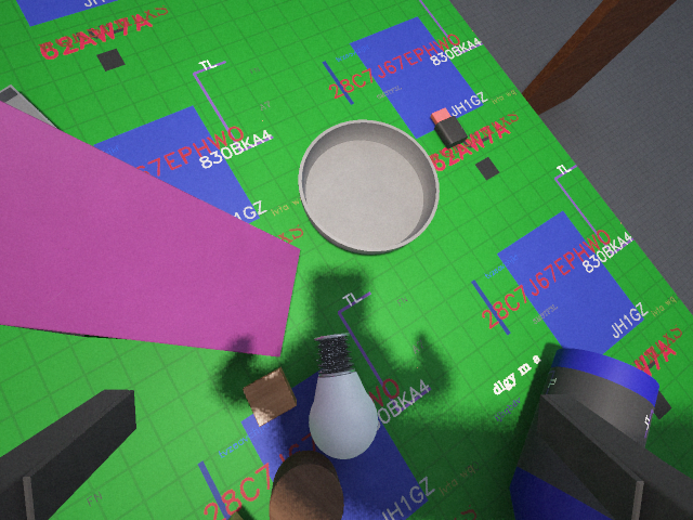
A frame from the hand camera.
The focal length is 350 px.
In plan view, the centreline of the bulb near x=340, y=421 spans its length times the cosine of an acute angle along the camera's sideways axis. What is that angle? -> 81 degrees
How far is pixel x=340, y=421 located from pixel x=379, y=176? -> 7 in
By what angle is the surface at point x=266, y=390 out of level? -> 0 degrees
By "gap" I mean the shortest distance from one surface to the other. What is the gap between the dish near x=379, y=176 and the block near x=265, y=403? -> 4 in
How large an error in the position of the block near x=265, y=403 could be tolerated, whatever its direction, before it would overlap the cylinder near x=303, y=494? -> 1 in
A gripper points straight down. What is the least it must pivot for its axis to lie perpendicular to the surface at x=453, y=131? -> 1 degree
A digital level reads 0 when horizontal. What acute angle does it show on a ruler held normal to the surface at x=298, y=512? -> 90 degrees
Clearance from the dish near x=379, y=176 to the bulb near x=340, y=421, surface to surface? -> 2 in
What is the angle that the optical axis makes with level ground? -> 74 degrees
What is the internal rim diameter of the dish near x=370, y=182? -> 4 in
